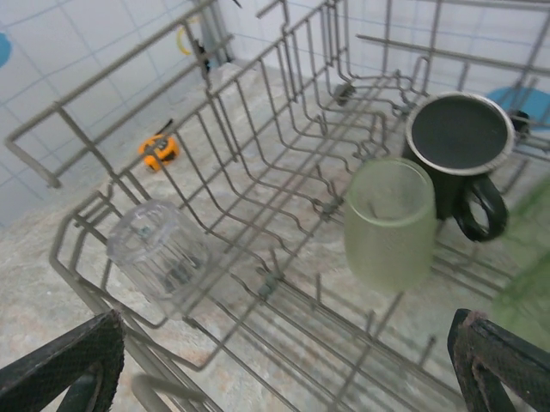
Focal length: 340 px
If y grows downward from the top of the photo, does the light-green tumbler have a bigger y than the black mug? yes
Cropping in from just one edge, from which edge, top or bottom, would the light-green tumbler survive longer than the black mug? top
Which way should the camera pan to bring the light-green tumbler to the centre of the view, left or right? right
